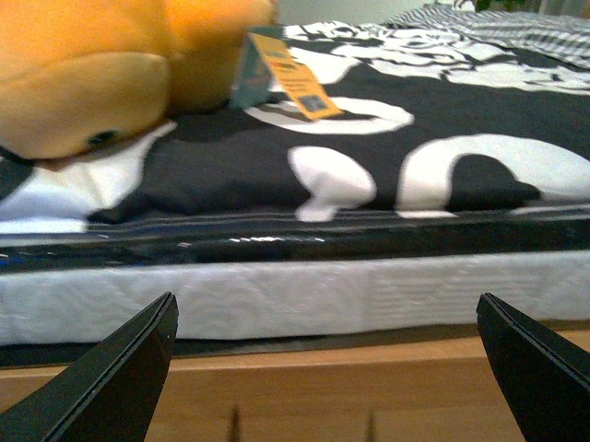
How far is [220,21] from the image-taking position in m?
0.212

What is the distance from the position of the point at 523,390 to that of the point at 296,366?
132mm

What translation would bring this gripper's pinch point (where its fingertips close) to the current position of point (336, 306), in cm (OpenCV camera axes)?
(1.5, 2.2, 10.0)

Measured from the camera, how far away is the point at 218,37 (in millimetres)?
218

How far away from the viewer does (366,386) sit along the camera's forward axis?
20.5 cm

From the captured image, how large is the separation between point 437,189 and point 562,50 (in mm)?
663

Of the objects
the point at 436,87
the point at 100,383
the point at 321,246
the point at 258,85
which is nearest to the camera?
the point at 100,383

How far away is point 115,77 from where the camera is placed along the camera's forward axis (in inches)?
7.27

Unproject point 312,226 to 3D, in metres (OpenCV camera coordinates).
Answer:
(0.009, 0.001, 0.187)

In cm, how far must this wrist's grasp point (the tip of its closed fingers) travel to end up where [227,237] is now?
9.3

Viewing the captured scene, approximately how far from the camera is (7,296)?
0.601 feet

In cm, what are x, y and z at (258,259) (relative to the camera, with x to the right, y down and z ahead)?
(-1.8, 1.8, 18.6)

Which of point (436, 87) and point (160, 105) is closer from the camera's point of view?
point (160, 105)

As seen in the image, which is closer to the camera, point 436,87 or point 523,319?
point 523,319

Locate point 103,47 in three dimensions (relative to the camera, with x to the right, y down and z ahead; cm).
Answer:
(-9.2, -8.6, 17.5)

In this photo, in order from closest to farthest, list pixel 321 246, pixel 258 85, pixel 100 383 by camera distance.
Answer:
pixel 100 383, pixel 321 246, pixel 258 85

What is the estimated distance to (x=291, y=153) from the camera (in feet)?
0.689

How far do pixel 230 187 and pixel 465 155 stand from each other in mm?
136

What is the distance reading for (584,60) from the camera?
529 mm

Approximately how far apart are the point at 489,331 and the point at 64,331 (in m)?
0.204

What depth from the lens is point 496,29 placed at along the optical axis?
32.48 inches

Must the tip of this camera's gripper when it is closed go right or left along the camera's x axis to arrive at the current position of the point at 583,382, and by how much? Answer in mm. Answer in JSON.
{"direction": "right", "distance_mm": 46}

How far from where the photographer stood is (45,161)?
0.663ft

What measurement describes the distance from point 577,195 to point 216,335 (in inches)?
8.38

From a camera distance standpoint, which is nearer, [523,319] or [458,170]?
[523,319]

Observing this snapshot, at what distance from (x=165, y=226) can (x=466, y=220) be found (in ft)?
0.507

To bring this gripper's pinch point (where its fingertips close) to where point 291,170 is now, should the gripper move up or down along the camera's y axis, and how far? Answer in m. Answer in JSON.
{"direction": "up", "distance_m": 0.051}
